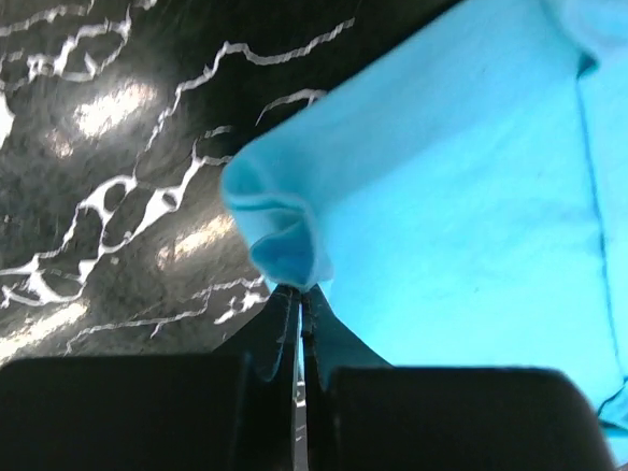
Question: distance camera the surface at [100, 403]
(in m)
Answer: 0.031 metres

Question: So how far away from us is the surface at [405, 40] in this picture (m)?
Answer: 0.144 metres

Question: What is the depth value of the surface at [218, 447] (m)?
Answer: 0.031 metres

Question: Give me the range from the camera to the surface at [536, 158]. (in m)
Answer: 0.186 metres

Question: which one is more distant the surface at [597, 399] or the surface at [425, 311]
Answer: the surface at [597, 399]

